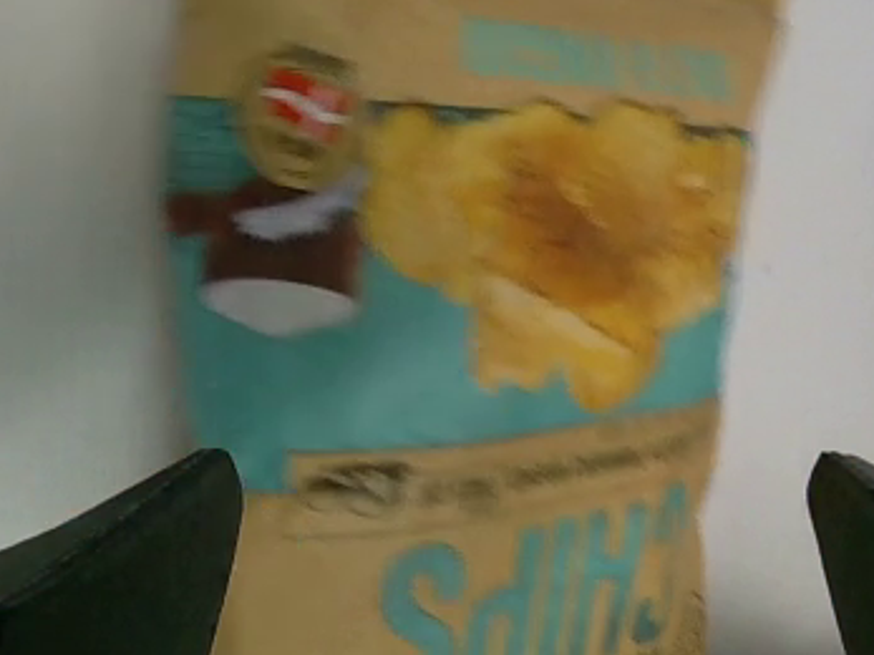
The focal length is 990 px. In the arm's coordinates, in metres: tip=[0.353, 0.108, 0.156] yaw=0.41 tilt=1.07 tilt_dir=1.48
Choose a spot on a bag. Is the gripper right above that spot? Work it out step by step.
Bag: pixel (464, 102)
Where the gripper would land: (244, 440)
Offset right in the picture ≈ 0.040 m
Offset up in the picture ≈ 0.080 m
Picture right, in the arm's axes = (cos(yaw), sin(yaw)) = (cos(0.41), sin(0.41)) = (0.917, 0.399)
Picture up, in the arm's axes = (-sin(yaw), cos(yaw)) = (-0.399, 0.917)
Move = offset right · picture right + offset up · picture up = 0.040 · (0.917, 0.399) + 0.080 · (-0.399, 0.917) = (0.005, 0.089) m
Target = tip + move = (0.353, 0.108) + (0.005, 0.089) = (0.358, 0.197) m
Length of the move = √(0.005² + 0.089²) = 0.089 m
Lined up (within 0.02 m)? 0.089 ≥ 0.02, so no
